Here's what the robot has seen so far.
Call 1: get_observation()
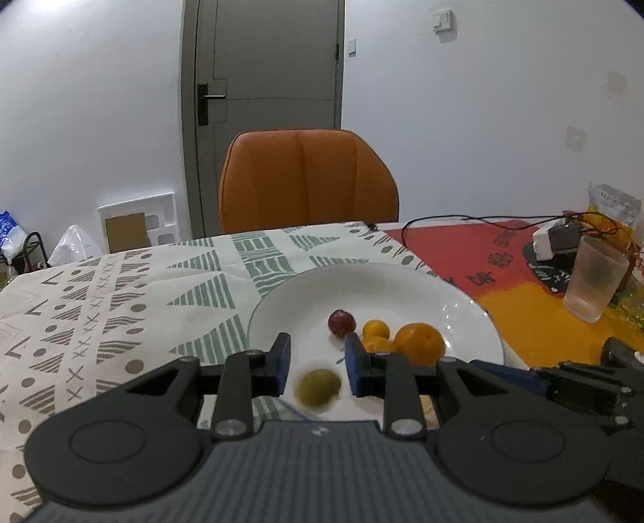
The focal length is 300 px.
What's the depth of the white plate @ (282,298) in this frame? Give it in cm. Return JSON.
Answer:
{"result_cm": 26.6}
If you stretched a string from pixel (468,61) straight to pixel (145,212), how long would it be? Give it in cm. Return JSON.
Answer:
{"result_cm": 161.1}
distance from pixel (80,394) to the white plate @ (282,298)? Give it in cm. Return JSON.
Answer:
{"result_cm": 20.8}
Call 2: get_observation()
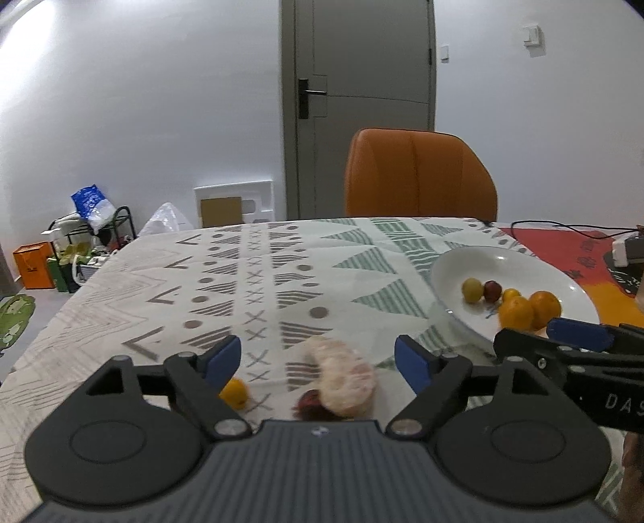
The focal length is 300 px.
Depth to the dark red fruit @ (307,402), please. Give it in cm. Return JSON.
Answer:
{"result_cm": 18.7}
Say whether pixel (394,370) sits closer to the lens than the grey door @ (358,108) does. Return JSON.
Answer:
{"result": true}
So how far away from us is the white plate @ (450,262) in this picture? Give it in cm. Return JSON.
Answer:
{"result_cm": 32.4}
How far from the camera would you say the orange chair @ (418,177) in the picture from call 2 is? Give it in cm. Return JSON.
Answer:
{"result_cm": 77.9}
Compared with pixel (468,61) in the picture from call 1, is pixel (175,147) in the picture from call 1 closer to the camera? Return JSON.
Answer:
{"result": false}
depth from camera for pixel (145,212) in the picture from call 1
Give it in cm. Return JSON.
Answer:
{"result_cm": 139.4}
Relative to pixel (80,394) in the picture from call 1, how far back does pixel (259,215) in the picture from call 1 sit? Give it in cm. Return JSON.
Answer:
{"result_cm": 48.2}
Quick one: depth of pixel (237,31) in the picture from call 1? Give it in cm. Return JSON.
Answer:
{"result_cm": 115.1}
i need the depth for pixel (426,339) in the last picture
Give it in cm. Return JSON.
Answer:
{"result_cm": 26.0}
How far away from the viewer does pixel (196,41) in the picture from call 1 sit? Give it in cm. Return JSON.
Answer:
{"result_cm": 110.0}
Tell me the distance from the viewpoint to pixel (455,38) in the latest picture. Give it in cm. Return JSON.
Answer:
{"result_cm": 110.1}
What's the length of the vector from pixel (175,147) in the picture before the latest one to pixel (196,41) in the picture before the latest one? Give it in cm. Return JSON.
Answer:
{"result_cm": 59.0}
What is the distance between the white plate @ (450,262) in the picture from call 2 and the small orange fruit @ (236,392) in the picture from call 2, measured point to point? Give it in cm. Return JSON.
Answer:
{"result_cm": 26.5}
